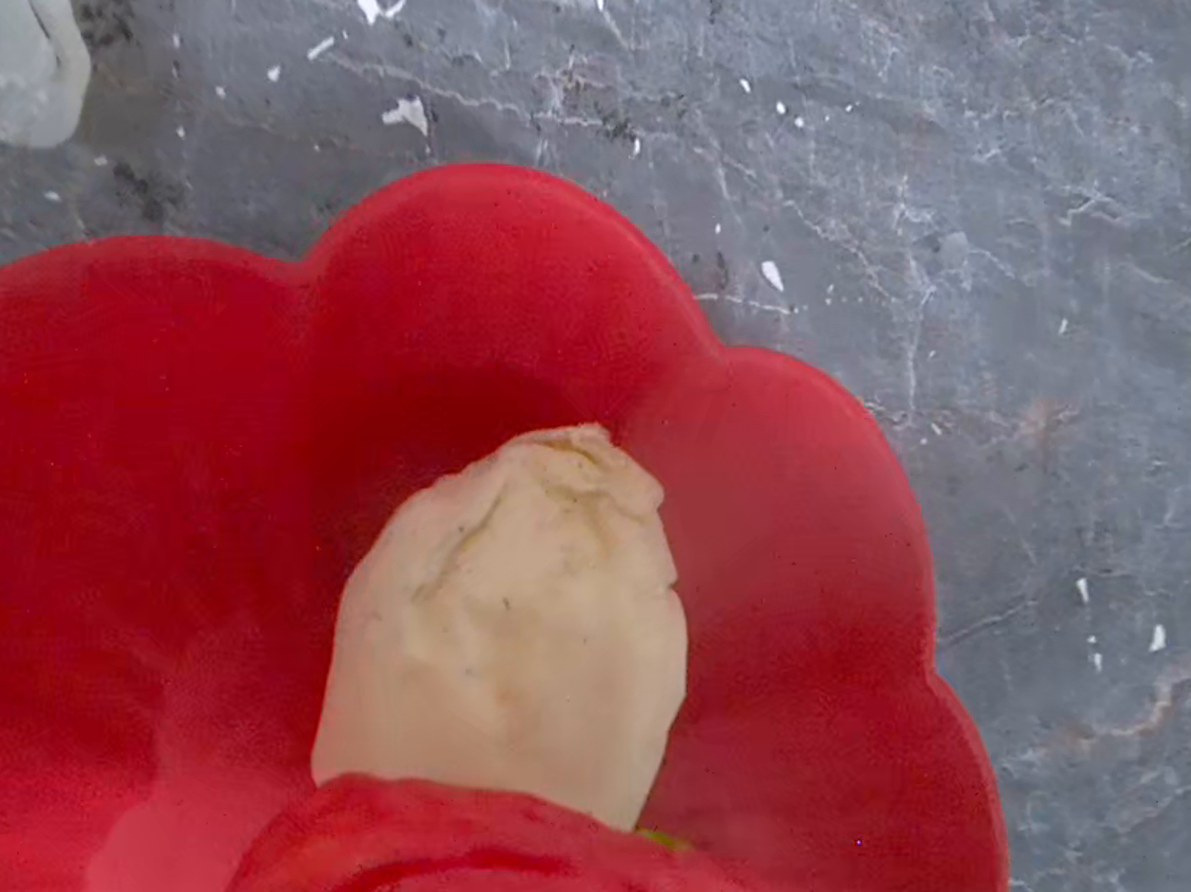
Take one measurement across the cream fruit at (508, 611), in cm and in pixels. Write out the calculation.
True size ~ 5.6 cm
Edge pixels: (345, 586), (687, 640)
Apparent size = sqrt((687 - 345)**2 + (640 - 586)**2) = 346 px
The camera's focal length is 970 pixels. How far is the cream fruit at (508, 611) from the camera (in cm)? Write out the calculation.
Depth = focal length * true size / apparent size = 970 * 5.6 / 346 = 15.7 cm
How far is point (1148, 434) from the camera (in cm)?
36.3
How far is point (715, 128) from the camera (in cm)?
26.8
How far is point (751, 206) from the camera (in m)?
0.27
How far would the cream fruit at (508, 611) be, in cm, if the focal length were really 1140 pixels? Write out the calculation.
Depth = focal length * true size / apparent size = 1140 * 5.6 / 346 = 18.5 cm
